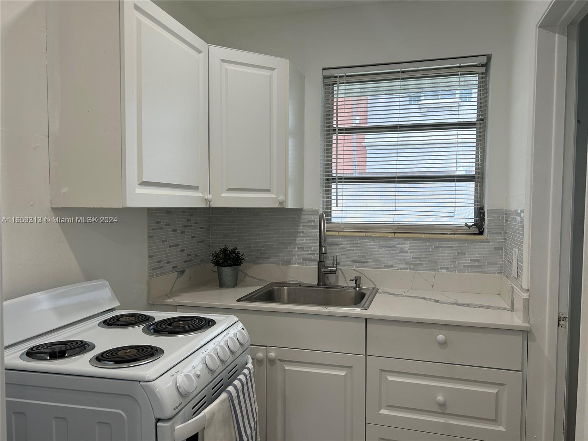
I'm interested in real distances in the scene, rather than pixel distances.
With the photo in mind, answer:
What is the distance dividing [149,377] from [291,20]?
2234mm

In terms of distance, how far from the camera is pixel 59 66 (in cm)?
154

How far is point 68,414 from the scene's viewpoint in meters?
1.13

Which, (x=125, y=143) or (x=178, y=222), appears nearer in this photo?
(x=125, y=143)

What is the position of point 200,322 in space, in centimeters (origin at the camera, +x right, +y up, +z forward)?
(-35, -39, 160)

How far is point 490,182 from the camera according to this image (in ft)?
7.48

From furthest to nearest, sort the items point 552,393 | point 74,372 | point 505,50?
point 505,50, point 552,393, point 74,372

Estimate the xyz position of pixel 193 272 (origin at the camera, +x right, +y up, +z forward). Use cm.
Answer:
(-61, -32, 257)

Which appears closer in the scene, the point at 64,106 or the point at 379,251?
the point at 64,106

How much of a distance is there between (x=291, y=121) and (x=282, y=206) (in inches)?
18.6

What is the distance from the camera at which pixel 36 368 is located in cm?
116

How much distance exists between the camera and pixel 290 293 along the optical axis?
8.16 feet

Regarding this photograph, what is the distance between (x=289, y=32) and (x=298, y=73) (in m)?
0.33

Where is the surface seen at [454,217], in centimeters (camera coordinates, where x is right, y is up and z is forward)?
(92, 2, 242)

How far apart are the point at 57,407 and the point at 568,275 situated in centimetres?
186

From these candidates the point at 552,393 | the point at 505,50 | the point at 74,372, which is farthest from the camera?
the point at 505,50

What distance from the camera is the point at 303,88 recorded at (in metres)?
2.54

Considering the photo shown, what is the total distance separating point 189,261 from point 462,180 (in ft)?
5.48

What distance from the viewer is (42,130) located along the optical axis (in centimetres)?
154

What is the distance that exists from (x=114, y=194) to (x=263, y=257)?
129cm

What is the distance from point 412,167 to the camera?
248 cm

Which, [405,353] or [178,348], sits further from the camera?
[405,353]

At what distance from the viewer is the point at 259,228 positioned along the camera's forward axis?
8.79ft
